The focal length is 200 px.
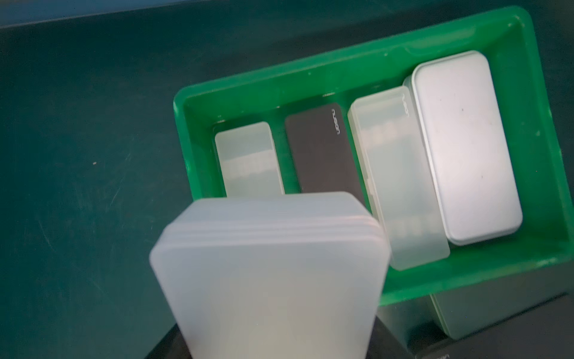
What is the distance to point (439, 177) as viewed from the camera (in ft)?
0.747

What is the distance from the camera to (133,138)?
0.266 meters

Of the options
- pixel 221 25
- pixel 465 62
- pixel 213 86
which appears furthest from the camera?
pixel 221 25

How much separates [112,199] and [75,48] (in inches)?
7.68

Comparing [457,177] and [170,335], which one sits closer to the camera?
[170,335]

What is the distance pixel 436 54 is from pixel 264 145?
0.710ft

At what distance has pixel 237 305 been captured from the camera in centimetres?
5.2

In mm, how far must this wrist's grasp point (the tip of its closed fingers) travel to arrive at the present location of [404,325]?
259

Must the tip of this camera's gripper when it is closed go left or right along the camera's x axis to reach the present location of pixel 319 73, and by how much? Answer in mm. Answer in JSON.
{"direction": "right", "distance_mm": 37}

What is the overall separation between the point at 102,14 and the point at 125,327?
390 millimetres

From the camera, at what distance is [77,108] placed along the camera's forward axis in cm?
26.8

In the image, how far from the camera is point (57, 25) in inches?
10.56

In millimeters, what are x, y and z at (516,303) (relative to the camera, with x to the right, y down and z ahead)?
(276, 130, 237)

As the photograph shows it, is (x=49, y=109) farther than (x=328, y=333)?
Yes

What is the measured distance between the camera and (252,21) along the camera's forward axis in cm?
26.4

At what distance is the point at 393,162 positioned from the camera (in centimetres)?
23.2

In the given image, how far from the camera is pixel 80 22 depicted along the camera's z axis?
0.878ft

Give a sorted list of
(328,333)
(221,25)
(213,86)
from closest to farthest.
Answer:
(328,333) → (213,86) → (221,25)

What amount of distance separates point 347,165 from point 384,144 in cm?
4.9

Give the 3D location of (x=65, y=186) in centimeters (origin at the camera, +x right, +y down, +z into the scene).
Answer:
(-29.2, 0.1, 26.7)

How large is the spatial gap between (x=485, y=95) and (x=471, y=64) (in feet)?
0.117

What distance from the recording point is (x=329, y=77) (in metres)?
0.224

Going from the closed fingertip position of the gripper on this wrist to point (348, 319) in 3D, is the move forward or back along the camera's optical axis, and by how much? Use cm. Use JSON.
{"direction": "back", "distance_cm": 4.2}

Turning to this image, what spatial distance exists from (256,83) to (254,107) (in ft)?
0.135

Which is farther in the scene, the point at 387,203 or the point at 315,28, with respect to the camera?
the point at 315,28

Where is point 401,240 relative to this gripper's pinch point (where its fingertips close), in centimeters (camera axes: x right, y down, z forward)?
(13.4, 0.9, 13.6)

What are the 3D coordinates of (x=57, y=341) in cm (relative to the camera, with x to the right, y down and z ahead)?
(-30.4, 19.4, 26.7)
